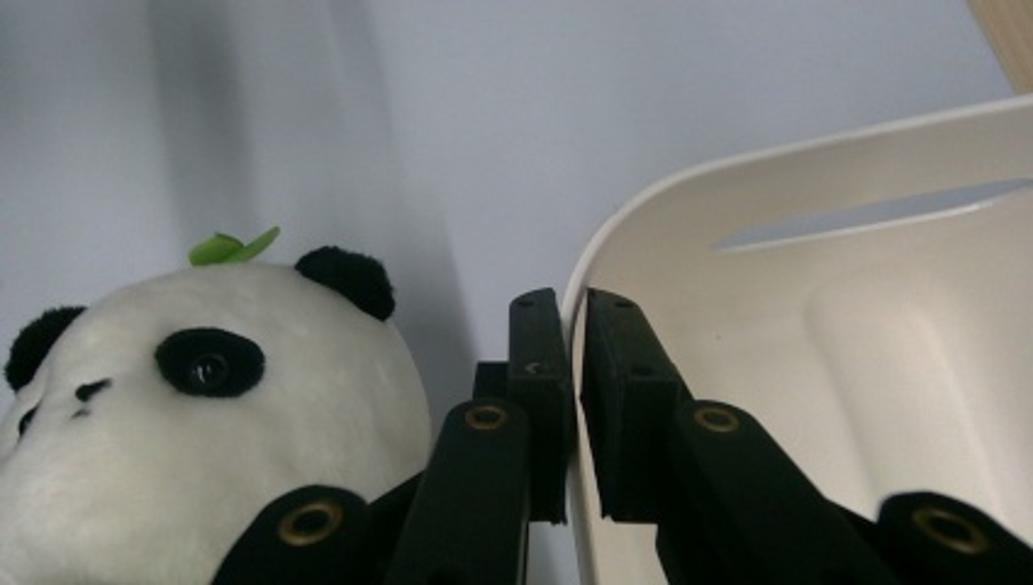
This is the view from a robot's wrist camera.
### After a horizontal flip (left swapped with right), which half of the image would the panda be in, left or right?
right

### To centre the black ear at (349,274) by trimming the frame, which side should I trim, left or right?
right

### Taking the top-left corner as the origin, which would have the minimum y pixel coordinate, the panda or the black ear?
the black ear

